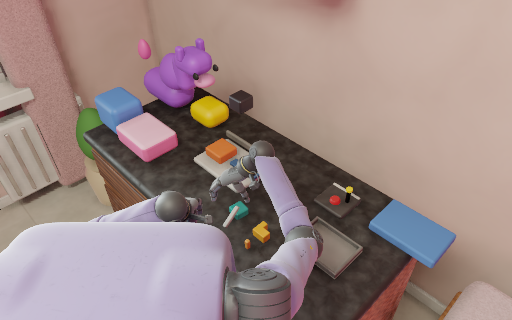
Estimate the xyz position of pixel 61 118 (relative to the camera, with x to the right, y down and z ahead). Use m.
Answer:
(-1.144, -0.244, 2.327)

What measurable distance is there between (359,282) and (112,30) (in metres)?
2.17

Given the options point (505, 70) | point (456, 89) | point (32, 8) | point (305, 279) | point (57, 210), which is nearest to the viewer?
point (305, 279)

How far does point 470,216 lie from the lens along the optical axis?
1.56m

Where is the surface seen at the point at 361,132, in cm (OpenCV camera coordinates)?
(47.2, -12.3, 177.0)

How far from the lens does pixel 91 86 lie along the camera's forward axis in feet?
8.47

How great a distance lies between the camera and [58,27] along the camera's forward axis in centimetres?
227.3

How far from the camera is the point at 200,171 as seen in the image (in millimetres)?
1505

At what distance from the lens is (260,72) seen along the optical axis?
6.841 feet

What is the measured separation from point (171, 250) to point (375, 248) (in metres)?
0.77

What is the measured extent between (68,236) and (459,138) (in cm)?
132.2

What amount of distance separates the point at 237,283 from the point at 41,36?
196.9 centimetres

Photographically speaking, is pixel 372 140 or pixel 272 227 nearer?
pixel 272 227

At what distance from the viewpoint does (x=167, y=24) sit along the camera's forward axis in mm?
2535

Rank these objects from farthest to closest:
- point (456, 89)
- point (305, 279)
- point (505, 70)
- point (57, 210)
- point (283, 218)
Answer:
point (57, 210) > point (456, 89) > point (505, 70) > point (283, 218) > point (305, 279)

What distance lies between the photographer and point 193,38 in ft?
7.85

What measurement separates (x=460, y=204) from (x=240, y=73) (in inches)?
50.74

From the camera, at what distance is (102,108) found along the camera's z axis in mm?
1639

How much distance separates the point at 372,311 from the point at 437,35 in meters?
0.93

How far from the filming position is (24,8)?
1.93m

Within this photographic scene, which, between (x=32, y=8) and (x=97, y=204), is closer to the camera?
(x=32, y=8)

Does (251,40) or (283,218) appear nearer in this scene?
(283,218)

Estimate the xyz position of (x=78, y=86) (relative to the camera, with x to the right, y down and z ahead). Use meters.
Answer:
(-1.131, -0.468, 2.521)
